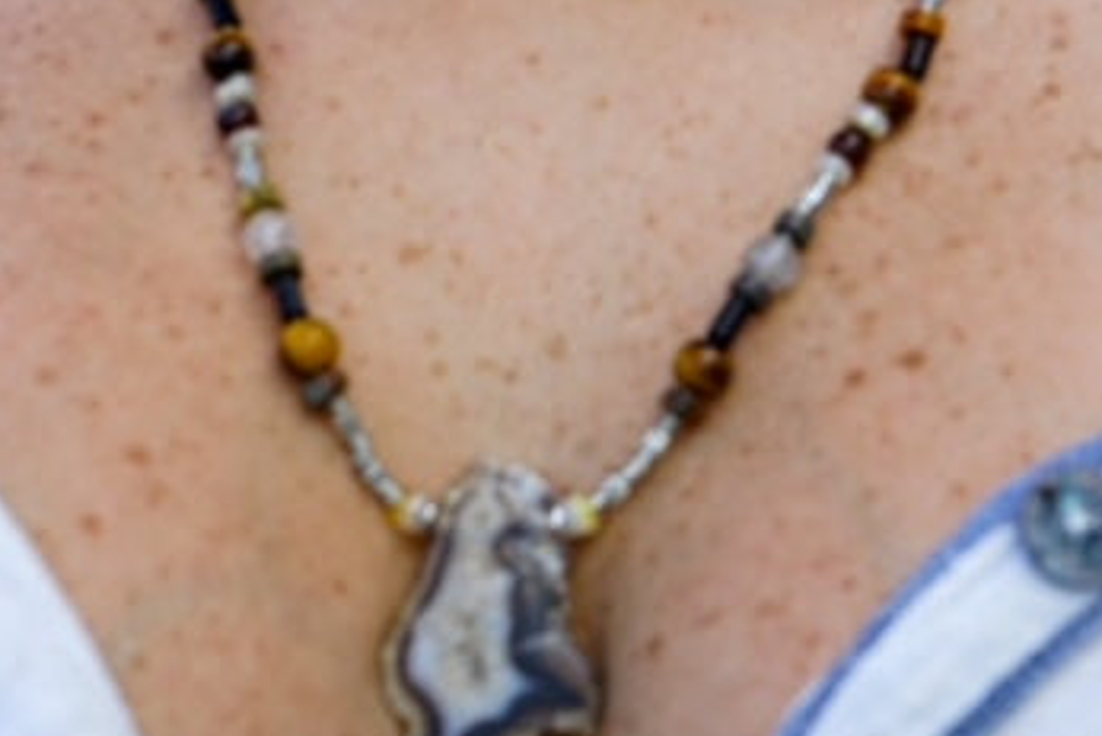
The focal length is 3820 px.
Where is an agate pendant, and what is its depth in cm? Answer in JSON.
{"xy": [488, 635], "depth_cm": 58.3}
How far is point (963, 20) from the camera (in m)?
0.642
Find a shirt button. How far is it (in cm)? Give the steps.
Pixel: (1078, 530)
Opposite edges: (1062, 473), (1090, 591)
Size in pixels = √((1090 - 1062)² + (591 - 473)²) = 121 px
Actual size ≈ 1.8 cm
Distance = focal length × actual size / size in pixels = 3820 × 1.8 / 121 = 56.8 cm
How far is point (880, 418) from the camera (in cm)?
59.6
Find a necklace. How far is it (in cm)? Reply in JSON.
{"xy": [508, 517], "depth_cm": 59.2}
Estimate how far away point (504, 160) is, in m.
0.626
